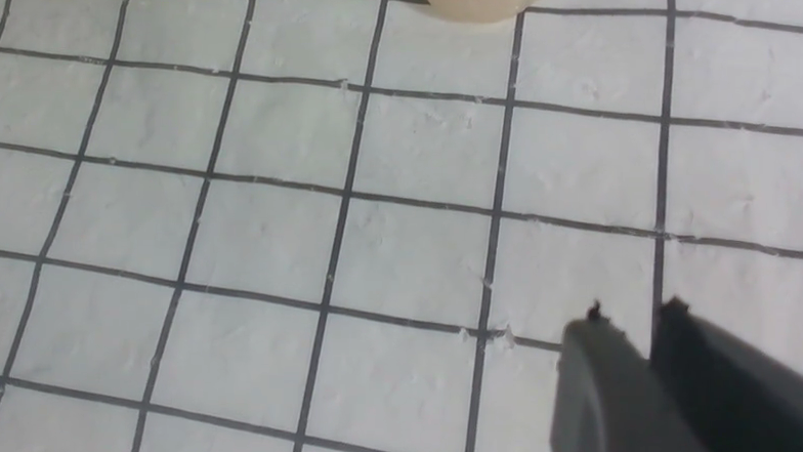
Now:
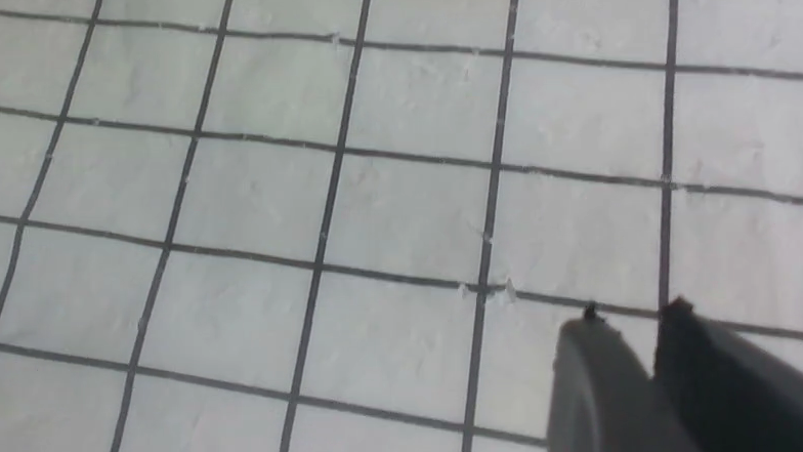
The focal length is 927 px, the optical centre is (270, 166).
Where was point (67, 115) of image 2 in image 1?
[84, 154]
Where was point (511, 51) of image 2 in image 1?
[513, 100]
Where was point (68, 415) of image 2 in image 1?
[82, 449]
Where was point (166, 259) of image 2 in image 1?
[178, 298]
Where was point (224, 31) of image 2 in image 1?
[237, 74]
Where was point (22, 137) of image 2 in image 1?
[40, 176]
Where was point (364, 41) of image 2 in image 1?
[371, 87]
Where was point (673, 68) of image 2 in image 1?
[668, 120]
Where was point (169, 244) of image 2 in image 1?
[181, 283]
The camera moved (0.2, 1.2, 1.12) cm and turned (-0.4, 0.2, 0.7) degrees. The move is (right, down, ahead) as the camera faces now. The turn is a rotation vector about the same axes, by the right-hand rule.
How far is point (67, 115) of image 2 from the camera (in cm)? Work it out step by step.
Same point in image 1: (84, 154)
Lens distortion: small
Without the rotation = (84, 154) rotated by (0.4, -0.2, -0.7) degrees = (80, 150)
Parallax in y = 150 - 115 = 35 px
Pixels from centre = 150 - 166 = -16 px
Depth = (focal length * move down - pixels from centre * move ahead) / parallax = (927 * 1.2 - (-16) * 1.12) / 35 = (1112.4 - (-17.92)) / 35 = 1130.32 / 35 = 32.3 cm
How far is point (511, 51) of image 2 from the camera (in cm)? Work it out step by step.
Same point in image 1: (513, 100)
Lens distortion: small
Without the rotation = (513, 100) rotated by (0.4, -0.2, -0.7) degrees = (509, 91)
Parallax in y = 91 - 51 = 40 px
Pixels from centre = 91 - 166 = -75 px
Depth = (focal length * move down - pixels from centre * move ahead) / parallax = (927 * 1.2 - (-75) * 1.12) / 40 = (1112.4 - (-84)) / 40 = 1196.4 / 40 = 29.9 cm
